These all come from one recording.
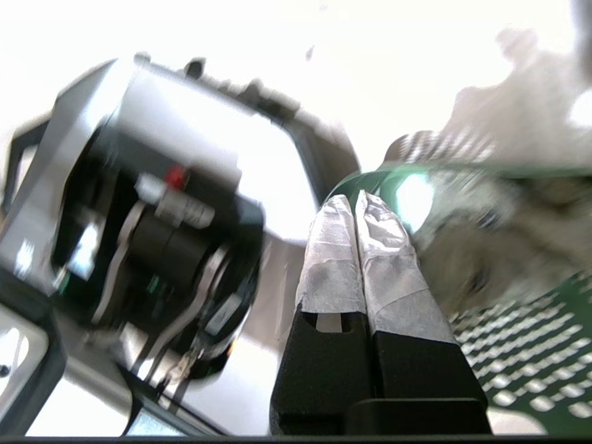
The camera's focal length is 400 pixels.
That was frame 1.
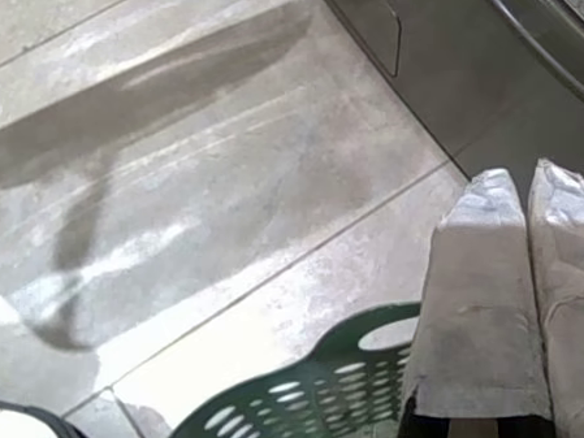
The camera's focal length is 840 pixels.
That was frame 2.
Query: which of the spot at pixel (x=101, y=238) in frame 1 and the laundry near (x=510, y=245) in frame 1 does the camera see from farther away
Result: The spot at pixel (x=101, y=238) in frame 1.
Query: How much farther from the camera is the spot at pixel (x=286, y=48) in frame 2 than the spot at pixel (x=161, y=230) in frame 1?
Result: 21.4cm.
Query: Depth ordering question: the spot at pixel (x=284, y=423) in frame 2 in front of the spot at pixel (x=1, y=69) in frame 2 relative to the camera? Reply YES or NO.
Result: YES.
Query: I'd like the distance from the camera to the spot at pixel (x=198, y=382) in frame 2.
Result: 78.3cm.
